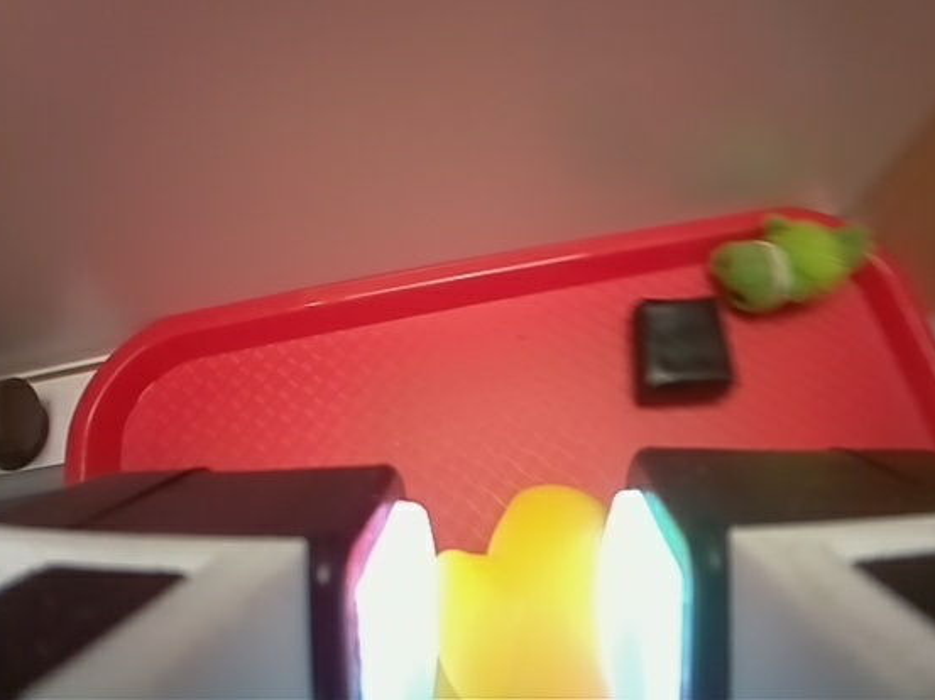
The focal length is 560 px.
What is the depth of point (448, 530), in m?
0.246
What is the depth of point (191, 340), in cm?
27.6
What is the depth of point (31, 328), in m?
0.268
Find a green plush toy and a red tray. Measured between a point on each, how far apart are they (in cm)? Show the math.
Green plush toy: pixel (803, 259), depth ≈ 27.8 cm
Red tray: pixel (477, 374), depth ≈ 27.8 cm
Offset in the image plane ≈ 17.5 cm
Depth offset = 27.8 - 27.8 = 0.0 cm
Distance = √(offset in the image plane² + depth offset²) = √(17.5² + 0.0²) = 17.5 cm
